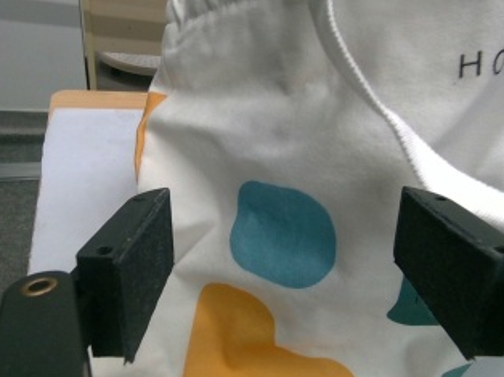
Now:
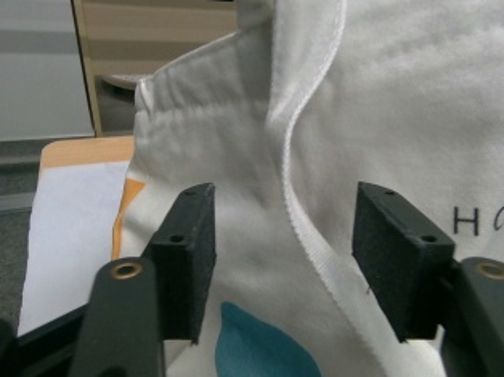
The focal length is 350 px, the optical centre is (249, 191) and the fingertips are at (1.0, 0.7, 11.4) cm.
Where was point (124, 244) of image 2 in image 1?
[147, 145]
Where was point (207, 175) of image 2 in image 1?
[234, 74]
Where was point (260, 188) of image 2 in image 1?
[285, 76]
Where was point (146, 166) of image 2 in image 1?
[171, 76]
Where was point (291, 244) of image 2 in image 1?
[313, 116]
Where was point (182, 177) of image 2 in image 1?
[206, 82]
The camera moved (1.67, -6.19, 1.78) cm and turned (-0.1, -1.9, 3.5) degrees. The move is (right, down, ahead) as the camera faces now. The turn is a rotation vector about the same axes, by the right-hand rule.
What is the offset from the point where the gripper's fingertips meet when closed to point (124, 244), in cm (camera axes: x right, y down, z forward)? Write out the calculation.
Same point in image 1: (147, 145)
Lens distortion: small
With the camera's turn undone = (147, 145) rotated by (0.1, 1.9, -3.5) degrees = (157, 151)
Disparity in y = 151 - 244 = -93 px
Pixels from centre = 151 - 191 = -40 px
Depth = (focal length * move down - pixels from centre * move ahead) / disparity = (350 * (-6.19) - (-40) * 1.78) / (-93) = (-2166.5 - (-71.2)) / (-93) = -2095.3 / (-93) = 22.5 cm
Right of the camera = (x - centre x) * depth / focal length = (124 - 249) * 22.5 / 350 = -8.0 cm
Down from the camera = (y - centre y) * depth / focal length = (244 - 191) * 22.5 / 350 = 3.4 cm
From the fingertips = (right, down, depth) - fingertips = (-8.0, 3.4, 22.5) - (1.0, 0.7, 11.4) = (-9.0, 2.7, 11.1) cm
Between the fingers? no
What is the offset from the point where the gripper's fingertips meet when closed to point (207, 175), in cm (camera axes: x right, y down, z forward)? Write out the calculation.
Same point in image 1: (234, 74)
Lens distortion: small
With the camera's turn undone = (234, 74) rotated by (0.1, 1.9, -3.5) degrees = (238, 74)
Disparity in y = 74 - 175 = -101 px
Pixels from centre = 74 - 191 = -117 px
Depth = (focal length * move down - pixels from centre * move ahead) / disparity = (350 * (-6.19) - (-117) * 1.78) / (-101) = (-2166.5 - (-208.26)) / (-101) = -1958.24 / (-101) = 19.4 cm
Right of the camera = (x - centre x) * depth / focal length = (207 - 249) * 19.4 / 350 = -2.3 cm
Down from the camera = (y - centre y) * depth / focal length = (175 - 191) * 19.4 / 350 = -0.9 cm
From the fingertips = (right, down, depth) - fingertips = (-2.3, -0.9, 19.4) - (1.0, 0.7, 11.4) = (-3.3, -1.6, 8.0) cm
Between the fingers? no
